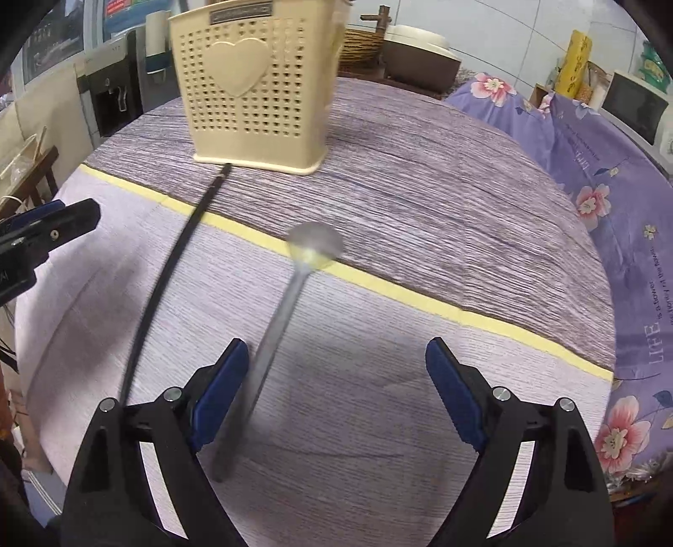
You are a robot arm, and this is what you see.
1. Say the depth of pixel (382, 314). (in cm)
approx. 13.9 centimeters
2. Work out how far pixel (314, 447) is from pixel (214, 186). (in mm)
approx. 195 millimeters
